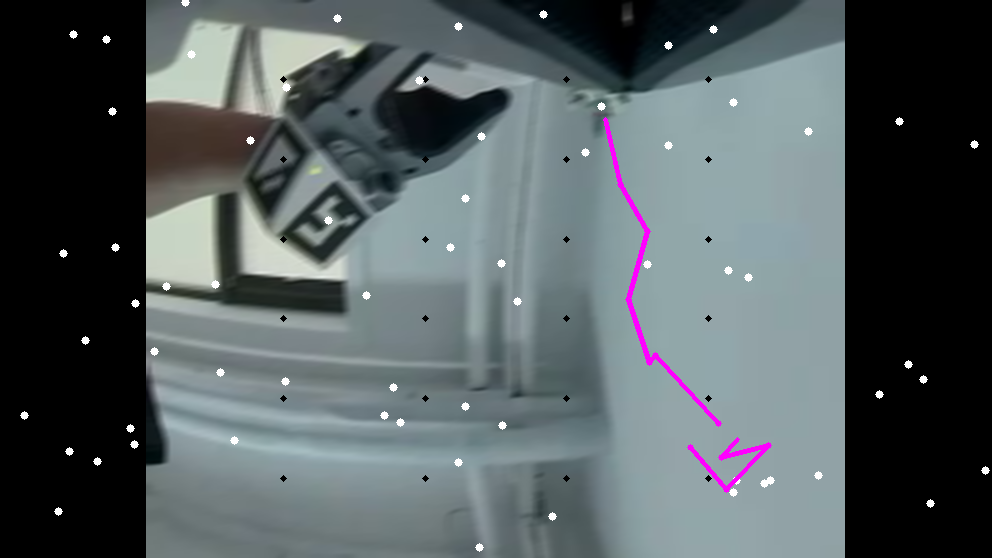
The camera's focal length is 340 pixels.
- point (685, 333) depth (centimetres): 70.6
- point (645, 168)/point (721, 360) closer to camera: point (721, 360)
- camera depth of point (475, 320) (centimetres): 150.8
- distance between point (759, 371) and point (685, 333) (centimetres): 26.5
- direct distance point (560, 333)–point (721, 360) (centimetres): 116.2
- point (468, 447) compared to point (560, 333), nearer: point (468, 447)
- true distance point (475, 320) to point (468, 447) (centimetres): 51.4
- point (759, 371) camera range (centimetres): 44.3
